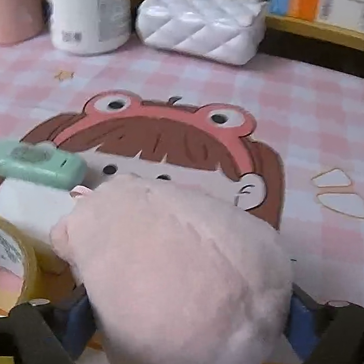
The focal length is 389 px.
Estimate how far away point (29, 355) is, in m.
0.068
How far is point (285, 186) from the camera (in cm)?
25.3
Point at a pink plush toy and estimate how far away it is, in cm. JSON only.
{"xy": [180, 269], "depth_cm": 10.4}
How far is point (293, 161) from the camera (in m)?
0.274
